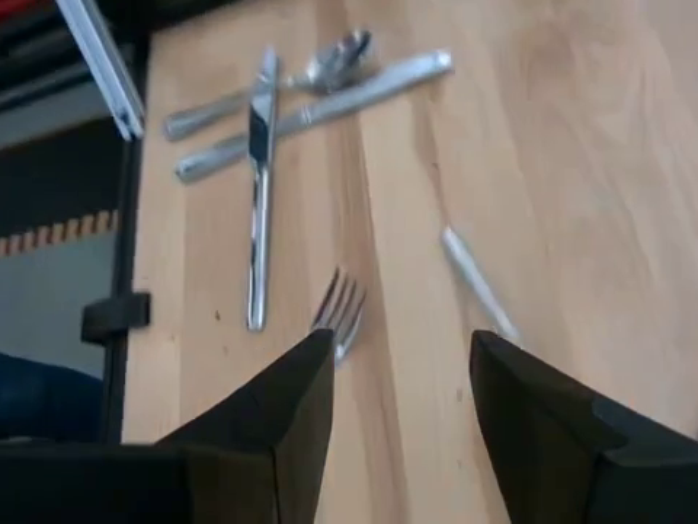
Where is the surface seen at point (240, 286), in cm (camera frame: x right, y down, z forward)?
(-7.2, 1.6, 31.6)

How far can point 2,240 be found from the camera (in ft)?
5.32

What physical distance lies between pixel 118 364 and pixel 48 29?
1.192ft

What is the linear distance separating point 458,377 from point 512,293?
2.14 inches

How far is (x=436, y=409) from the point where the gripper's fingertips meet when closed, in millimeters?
155

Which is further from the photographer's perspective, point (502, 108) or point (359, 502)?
point (502, 108)

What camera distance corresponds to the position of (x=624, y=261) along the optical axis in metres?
0.24

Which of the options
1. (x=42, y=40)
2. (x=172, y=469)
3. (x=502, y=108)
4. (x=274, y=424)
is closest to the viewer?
(x=172, y=469)

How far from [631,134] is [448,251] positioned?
0.12m

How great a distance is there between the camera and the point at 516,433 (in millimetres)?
80

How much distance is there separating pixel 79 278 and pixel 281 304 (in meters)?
1.37

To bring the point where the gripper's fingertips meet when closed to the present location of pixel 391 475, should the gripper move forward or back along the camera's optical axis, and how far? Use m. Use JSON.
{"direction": "forward", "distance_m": 0.136}

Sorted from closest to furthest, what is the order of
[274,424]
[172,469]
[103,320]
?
[172,469]
[274,424]
[103,320]

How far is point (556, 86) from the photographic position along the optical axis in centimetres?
28.6

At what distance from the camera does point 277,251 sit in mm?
315

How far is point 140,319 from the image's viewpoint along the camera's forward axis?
32.7 cm

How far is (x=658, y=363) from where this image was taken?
0.22m

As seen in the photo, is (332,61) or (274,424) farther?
(332,61)

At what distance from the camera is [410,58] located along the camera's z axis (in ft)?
1.08

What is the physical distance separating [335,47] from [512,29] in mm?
124

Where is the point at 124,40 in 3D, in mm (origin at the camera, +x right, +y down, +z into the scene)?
(-205, -203, 433)

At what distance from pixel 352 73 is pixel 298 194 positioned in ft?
0.32

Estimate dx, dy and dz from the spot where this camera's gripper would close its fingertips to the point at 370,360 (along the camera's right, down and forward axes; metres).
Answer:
(-0.001, 0.037, 0.160)

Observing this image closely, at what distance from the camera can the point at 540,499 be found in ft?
0.24

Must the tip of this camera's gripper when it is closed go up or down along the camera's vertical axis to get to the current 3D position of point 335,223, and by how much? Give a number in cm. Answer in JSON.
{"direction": "up", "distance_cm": 4.4}

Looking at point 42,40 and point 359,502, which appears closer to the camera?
point 359,502

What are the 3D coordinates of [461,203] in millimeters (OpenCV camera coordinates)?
(68, -35, 282)
